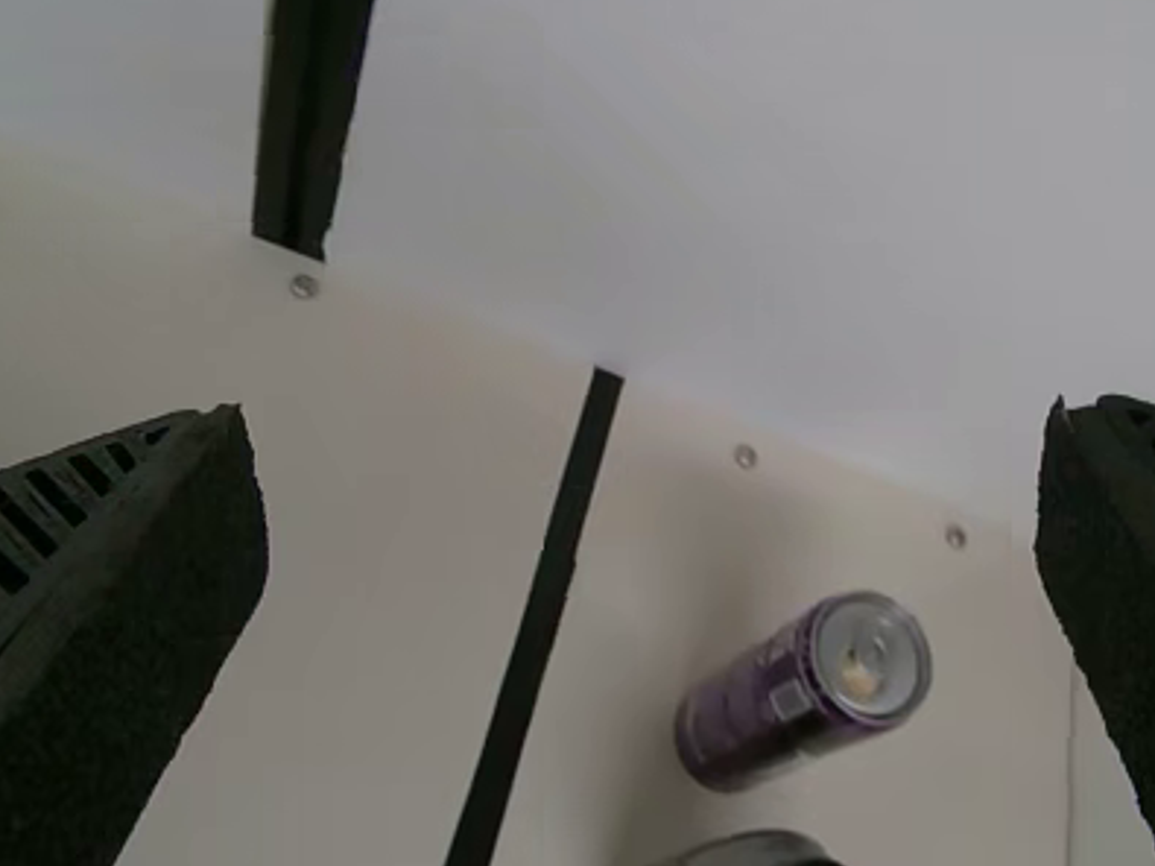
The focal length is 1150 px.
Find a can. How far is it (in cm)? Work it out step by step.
Pixel: (843, 671)
Endpoints: (777, 633), (824, 753)
Size in pixels = √((824 - 777)² + (753 - 633)²) = 129 px
Actual size ≈ 5.2 cm
Depth = focal length · actual size / size in pixels = 1150 · 5.2 / 129 = 46.4 cm
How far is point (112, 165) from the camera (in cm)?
57.6
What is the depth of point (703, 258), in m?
0.558
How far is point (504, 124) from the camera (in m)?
0.507
